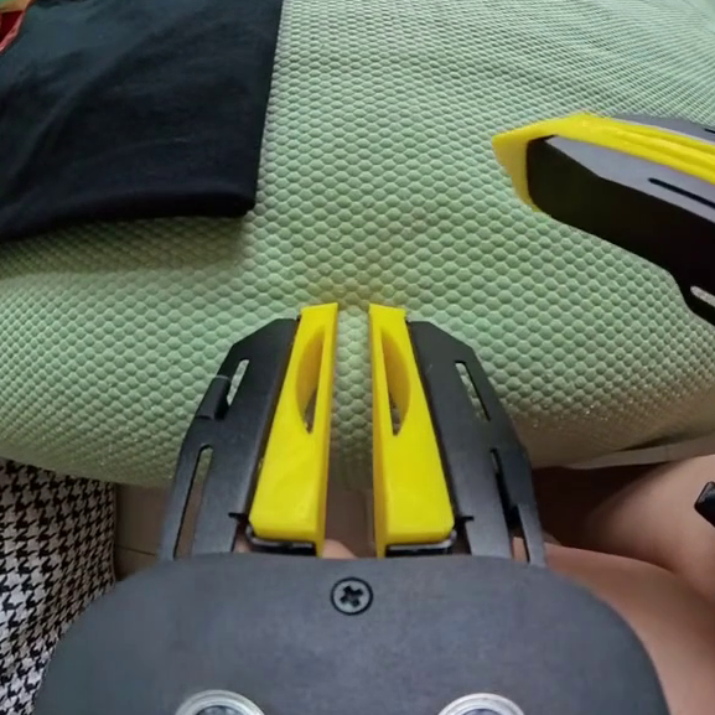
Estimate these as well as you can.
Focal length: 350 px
What is the depth value of the spot at 397,74? In millimeters, please. Leave out the unit.
178
What is the depth value of the spot at 369,131? In millimeters, please. Leave out the unit.
174
What is the depth value of the spot at 98,501? In millimeters, please. Leave out the unit.
504
What is the depth value of the spot at 179,341? In millimeters, please. Leave out the unit.
166
What is the depth value of the spot at 609,79? In millimeters, please. Leave out the unit.
183
What is the depth value of the spot at 403,58? In millimeters, please. Leave out the unit.
179
